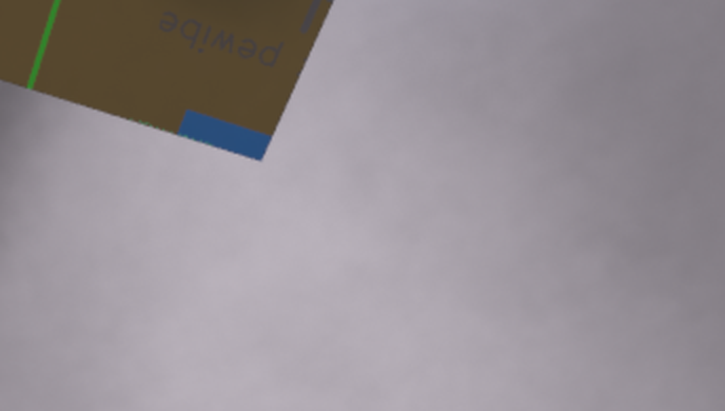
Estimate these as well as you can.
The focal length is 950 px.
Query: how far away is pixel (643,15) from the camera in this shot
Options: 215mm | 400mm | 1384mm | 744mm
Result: 400mm
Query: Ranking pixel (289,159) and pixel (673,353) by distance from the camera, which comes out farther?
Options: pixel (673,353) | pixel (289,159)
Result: pixel (673,353)
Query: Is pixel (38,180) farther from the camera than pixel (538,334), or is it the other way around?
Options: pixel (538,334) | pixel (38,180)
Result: pixel (538,334)
